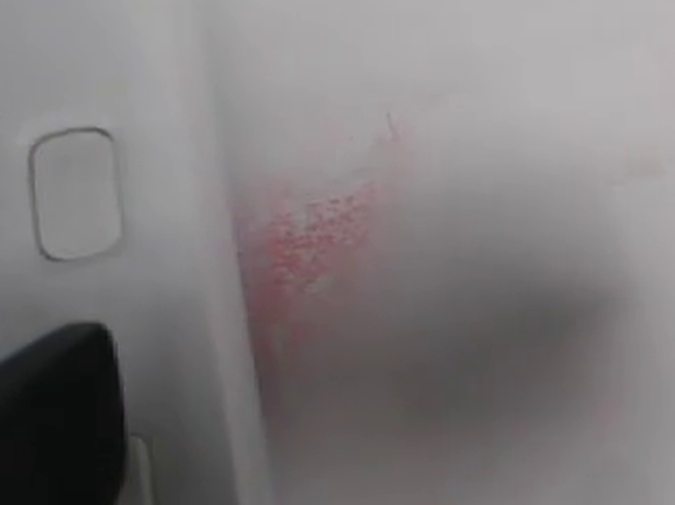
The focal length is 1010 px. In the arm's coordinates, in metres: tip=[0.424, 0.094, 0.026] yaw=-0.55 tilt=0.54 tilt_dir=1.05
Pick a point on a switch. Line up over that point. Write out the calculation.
Switch: at (73, 163)
Going straight down, the gripper lands at: (466, 427)
Gap right in the picture ~ -0.055 m
Gap up in the picture ~ 0.037 m
Picture right, in the arm's axes = (cos(yaw), sin(yaw)) = (cos(-0.55), sin(-0.55)) = (0.853, -0.523)
Picture up, in the arm's axes = (-sin(yaw), cos(yaw)) = (0.523, 0.853)
Move = gap right * picture right + gap up * picture up = -0.055 * (0.853, -0.523) + 0.037 * (0.523, 0.853) = (-0.028, 0.060) m
New position = tip + move = (0.424, 0.094) + (-0.028, 0.060) = (0.396, 0.154) m
Length of the move = sqrt((-0.028)**2 + 0.060**2) = 0.066 m
Lined up before the move (within 0.02 m)? 0.066 >= 0.02, so no
